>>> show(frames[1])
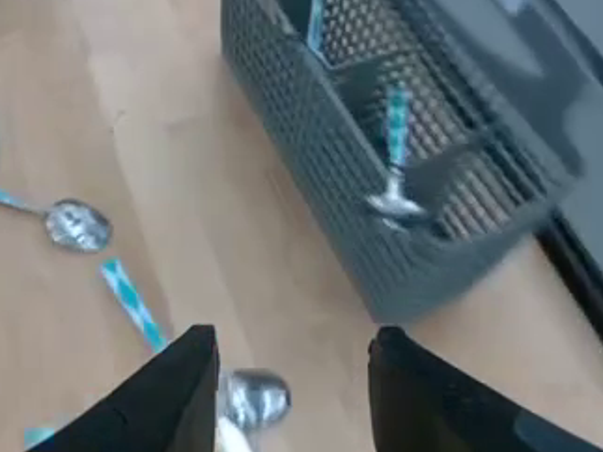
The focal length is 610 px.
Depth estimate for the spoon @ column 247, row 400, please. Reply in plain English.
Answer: 16.2 inches.
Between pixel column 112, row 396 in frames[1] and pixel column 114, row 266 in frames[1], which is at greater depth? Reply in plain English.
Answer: That's pixel column 114, row 266 in frames[1].
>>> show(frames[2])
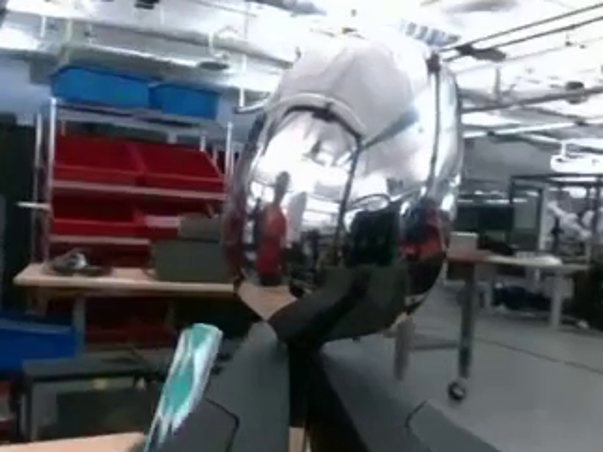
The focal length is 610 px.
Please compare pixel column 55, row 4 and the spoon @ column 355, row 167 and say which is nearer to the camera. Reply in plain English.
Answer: Closer: the spoon @ column 355, row 167
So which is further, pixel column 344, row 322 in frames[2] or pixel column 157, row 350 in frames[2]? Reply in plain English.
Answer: Pixel column 157, row 350 in frames[2], by depth.
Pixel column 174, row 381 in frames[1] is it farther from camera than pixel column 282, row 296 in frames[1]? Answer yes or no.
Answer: No
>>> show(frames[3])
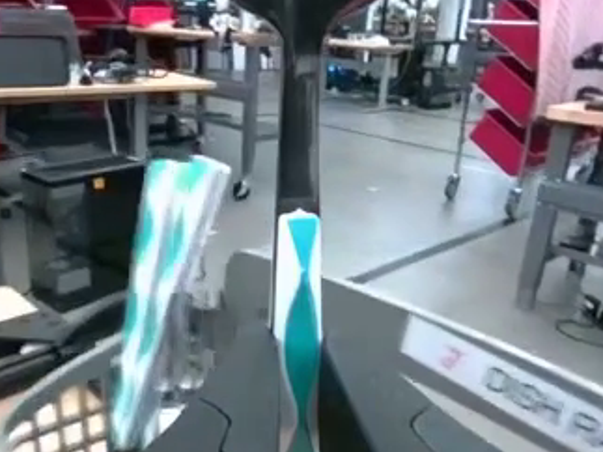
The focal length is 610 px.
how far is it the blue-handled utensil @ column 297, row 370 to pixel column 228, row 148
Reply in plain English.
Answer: Estimated: 181.9 inches.
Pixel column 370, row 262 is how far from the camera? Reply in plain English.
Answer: It's about 116.7 inches away.
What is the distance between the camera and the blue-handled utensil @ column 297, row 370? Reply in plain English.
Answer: Estimated at 3.8 inches.
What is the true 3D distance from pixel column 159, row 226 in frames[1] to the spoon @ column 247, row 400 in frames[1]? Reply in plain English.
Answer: Looks like 6.0 inches.
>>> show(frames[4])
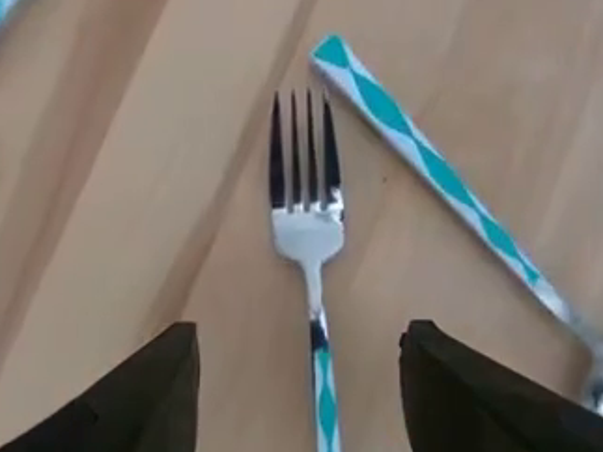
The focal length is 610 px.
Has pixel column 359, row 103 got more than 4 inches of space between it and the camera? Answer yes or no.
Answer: Yes
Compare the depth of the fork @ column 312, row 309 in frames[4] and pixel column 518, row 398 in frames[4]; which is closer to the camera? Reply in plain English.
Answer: Pretty sure it's pixel column 518, row 398 in frames[4].
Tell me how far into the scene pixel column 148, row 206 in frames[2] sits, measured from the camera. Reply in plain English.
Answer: About 147.7 inches from the camera.
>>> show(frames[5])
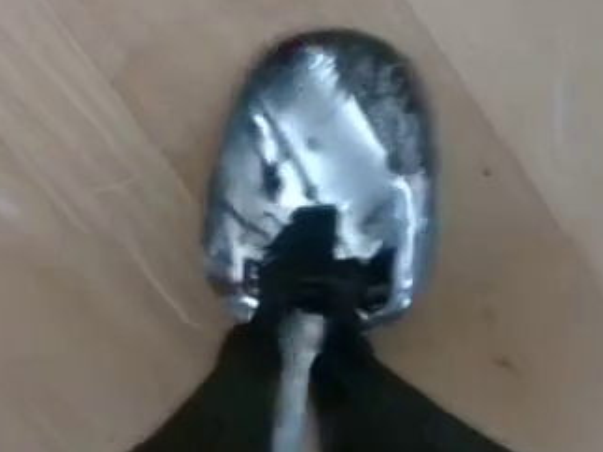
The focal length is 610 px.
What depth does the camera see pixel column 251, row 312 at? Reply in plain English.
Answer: It's about 4.1 inches away.
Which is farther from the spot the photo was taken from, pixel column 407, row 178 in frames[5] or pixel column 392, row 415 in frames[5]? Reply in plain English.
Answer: It's pixel column 407, row 178 in frames[5].
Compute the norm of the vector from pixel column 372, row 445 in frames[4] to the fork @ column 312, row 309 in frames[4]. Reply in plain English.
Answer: About 1.8 inches.
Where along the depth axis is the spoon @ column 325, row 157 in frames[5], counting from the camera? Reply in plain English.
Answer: Somewhere near 4.0 inches.
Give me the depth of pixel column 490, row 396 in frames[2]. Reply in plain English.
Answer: Roughly 161.5 inches from the viewpoint.
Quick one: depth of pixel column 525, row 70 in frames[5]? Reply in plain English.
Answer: It's roughly 4.2 inches from the lens.
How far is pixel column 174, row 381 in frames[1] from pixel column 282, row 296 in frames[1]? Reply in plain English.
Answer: It's about 15.1 inches.
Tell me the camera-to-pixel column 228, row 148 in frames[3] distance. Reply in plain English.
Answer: 182.7 inches or so.
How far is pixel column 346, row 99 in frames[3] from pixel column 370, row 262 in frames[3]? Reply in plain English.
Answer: Straight line: 186.0 inches.
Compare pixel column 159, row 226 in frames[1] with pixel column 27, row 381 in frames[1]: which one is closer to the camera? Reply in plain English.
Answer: The closer one is pixel column 27, row 381 in frames[1].
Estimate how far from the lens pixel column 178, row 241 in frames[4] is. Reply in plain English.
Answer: Roughly 7.7 inches.
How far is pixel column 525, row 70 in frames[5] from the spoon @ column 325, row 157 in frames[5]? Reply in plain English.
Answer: That's roughly 1.5 inches.
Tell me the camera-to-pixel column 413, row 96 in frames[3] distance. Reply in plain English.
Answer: I'd say 276.3 inches.
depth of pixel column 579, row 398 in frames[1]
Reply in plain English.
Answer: Roughly 17.7 inches from the viewpoint.
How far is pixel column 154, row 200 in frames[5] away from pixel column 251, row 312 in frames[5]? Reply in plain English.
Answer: ~1.0 inches
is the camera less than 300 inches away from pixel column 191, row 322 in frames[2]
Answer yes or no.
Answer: Yes
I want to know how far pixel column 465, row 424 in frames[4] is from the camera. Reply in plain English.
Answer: Pixel column 465, row 424 in frames[4] sits about 3.3 inches away.
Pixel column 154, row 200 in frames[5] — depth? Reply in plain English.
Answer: I'd say 4.1 inches.
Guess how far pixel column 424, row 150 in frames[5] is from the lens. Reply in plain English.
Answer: It's 4.0 inches away.
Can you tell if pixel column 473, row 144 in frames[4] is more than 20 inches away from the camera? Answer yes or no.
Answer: No
